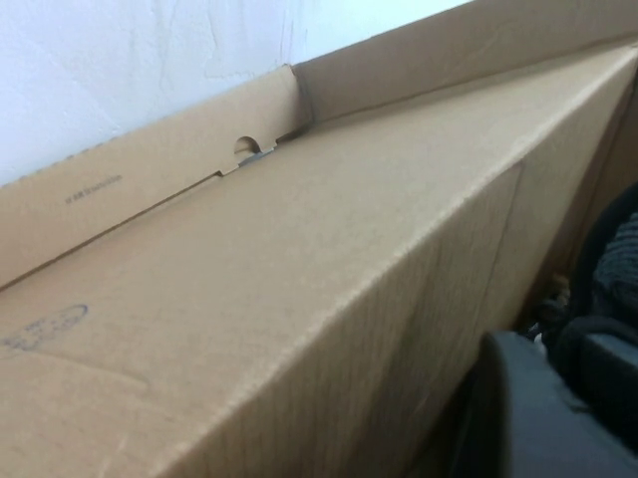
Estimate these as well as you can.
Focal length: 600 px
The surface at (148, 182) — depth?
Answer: 0.31 meters
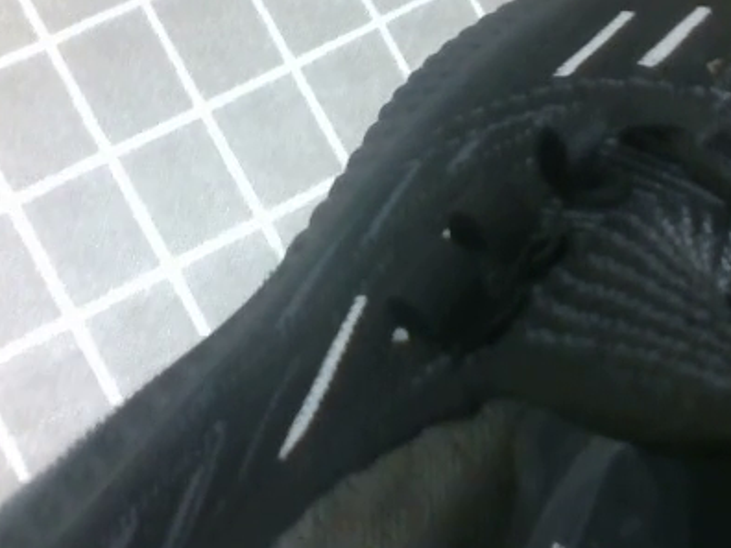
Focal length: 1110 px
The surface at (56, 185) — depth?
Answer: 0.41 meters
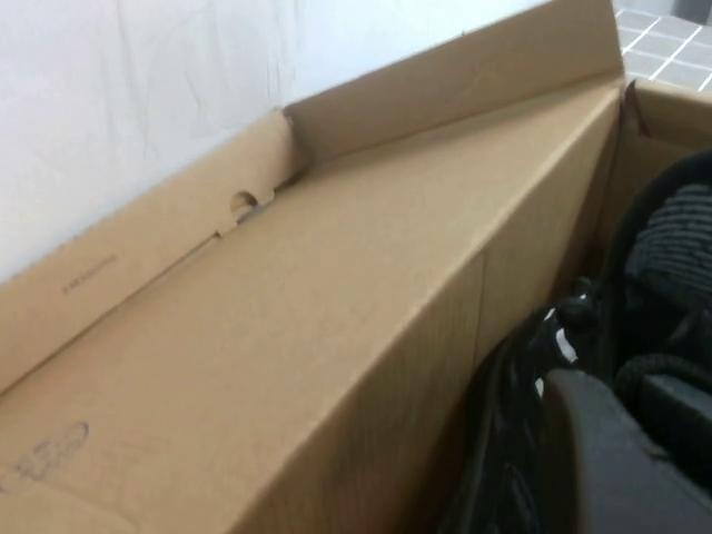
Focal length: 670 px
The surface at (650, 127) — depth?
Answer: 0.29 meters
